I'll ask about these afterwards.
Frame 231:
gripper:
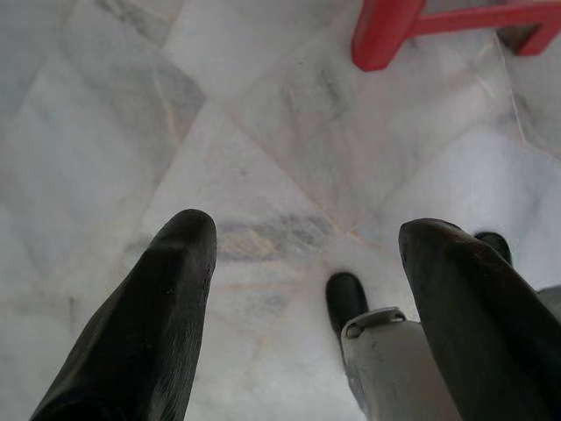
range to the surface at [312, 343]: 64.4 cm
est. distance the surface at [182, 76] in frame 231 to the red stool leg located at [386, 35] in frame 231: 36.8 cm
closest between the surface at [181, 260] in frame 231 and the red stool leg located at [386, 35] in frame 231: The surface at [181, 260] in frame 231
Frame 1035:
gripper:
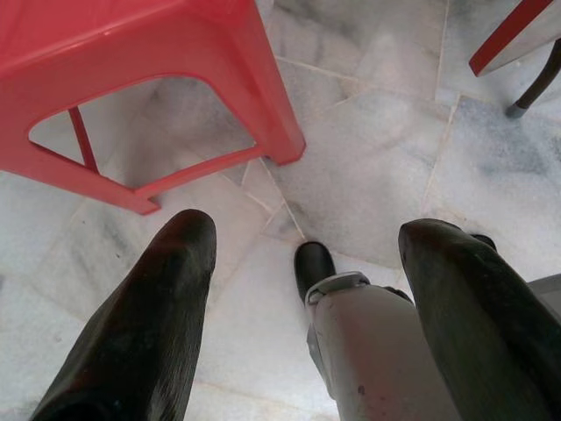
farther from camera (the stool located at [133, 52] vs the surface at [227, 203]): The surface at [227, 203]
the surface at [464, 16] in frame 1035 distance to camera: 64.1 cm
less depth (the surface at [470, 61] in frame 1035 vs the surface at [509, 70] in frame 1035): The surface at [470, 61] in frame 1035
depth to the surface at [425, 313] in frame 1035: 9.0 cm
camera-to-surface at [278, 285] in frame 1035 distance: 63.8 cm
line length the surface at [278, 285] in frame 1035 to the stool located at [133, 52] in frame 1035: 48.7 cm
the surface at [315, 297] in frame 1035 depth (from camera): 29.7 cm
